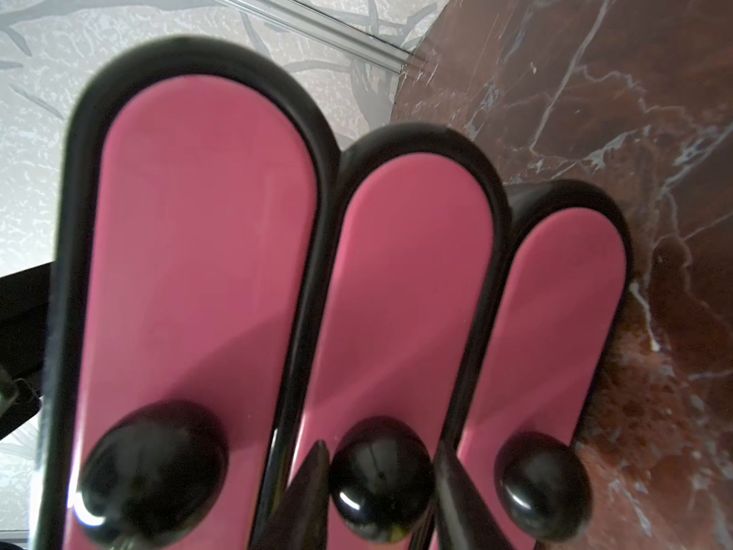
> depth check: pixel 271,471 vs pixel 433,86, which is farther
Pixel 433,86.
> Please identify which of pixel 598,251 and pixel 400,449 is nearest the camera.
Pixel 400,449.
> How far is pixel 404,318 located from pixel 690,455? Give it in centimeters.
Around 10.0cm.
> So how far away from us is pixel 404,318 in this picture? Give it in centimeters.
Around 9.5cm.
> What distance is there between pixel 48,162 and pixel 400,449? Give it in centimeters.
Around 75.3cm.
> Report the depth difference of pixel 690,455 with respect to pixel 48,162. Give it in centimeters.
Around -45.5cm.
